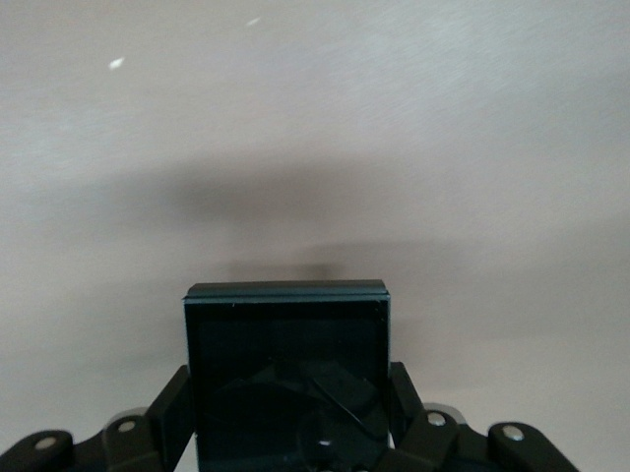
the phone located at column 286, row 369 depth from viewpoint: 13cm.
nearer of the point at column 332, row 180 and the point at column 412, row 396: The point at column 412, row 396.
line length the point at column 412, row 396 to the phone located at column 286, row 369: 4cm.
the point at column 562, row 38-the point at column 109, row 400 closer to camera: The point at column 562, row 38.
